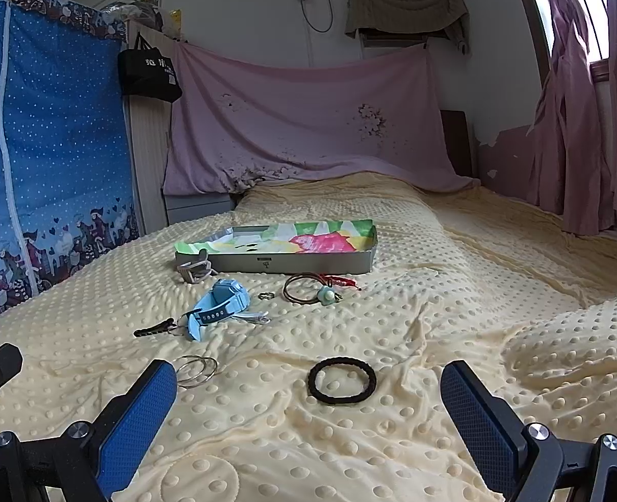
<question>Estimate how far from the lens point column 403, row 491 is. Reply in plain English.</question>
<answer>The picture puts point column 403, row 491 at a depth of 13 centimeters.</answer>
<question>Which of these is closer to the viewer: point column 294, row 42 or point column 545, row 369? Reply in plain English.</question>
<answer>Weighing point column 294, row 42 against point column 545, row 369 for camera distance, the nearer is point column 545, row 369.</answer>
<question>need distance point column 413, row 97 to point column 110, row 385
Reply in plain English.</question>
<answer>distance from point column 413, row 97 to point column 110, row 385 is roughly 209 centimeters</answer>
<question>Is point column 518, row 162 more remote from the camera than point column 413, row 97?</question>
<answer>No</answer>
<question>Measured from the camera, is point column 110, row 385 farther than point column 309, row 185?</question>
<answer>No</answer>
